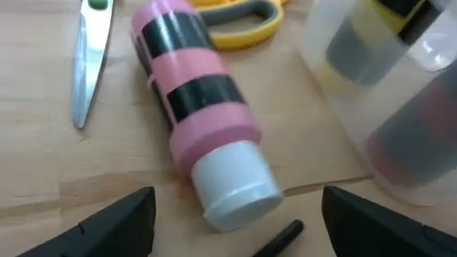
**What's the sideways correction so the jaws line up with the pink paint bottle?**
Left by 0.9 centimeters.

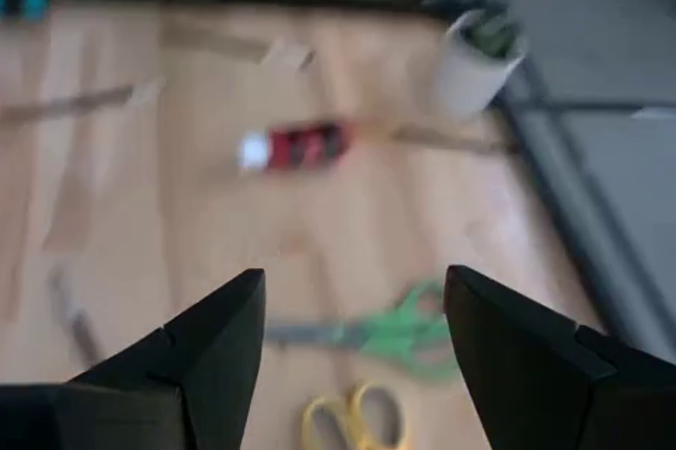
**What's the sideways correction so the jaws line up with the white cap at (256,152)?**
Left by 6.6 centimeters.

